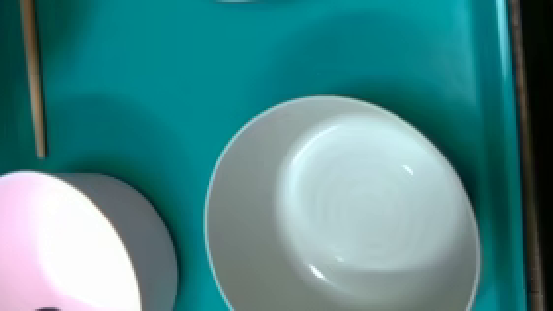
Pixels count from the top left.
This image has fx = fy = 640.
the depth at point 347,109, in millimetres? ~279 millimetres
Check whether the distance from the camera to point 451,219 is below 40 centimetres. yes
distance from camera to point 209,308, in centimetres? ~36.0 centimetres
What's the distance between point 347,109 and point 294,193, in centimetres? ~5.5 centimetres
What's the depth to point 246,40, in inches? ~12.5 inches
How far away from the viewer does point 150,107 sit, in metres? ~0.353 metres
